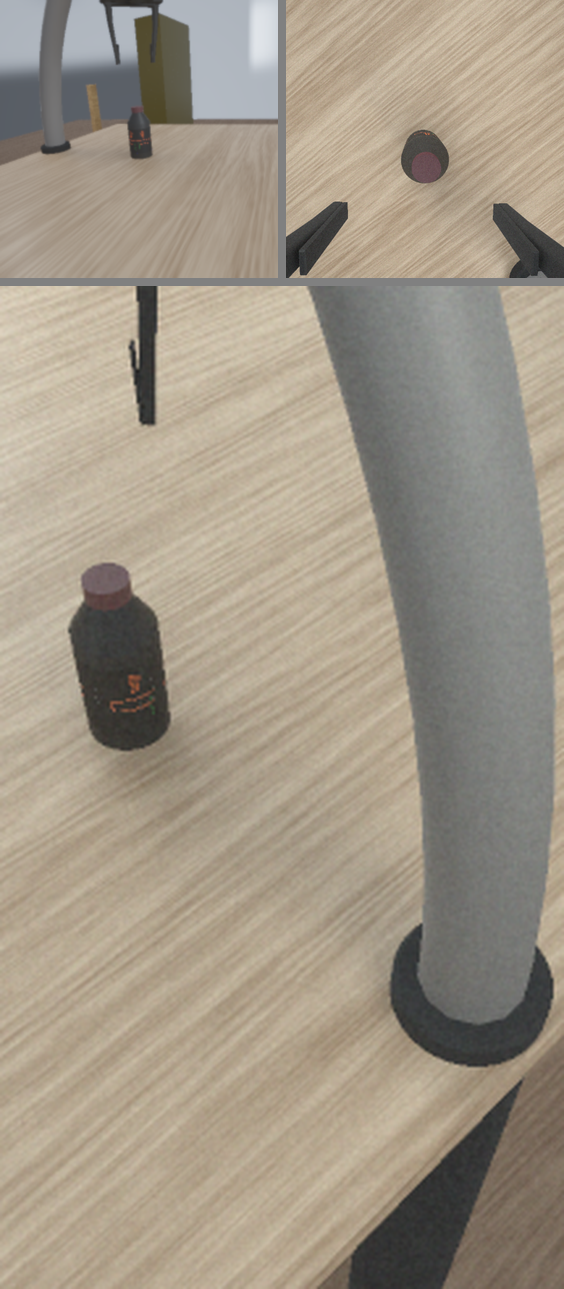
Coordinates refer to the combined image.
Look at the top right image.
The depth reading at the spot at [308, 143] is 341 mm.
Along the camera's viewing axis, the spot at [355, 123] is 340 mm out.
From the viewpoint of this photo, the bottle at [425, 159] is 221 mm away.
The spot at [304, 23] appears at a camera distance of 319 mm.
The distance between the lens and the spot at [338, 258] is 367 mm.
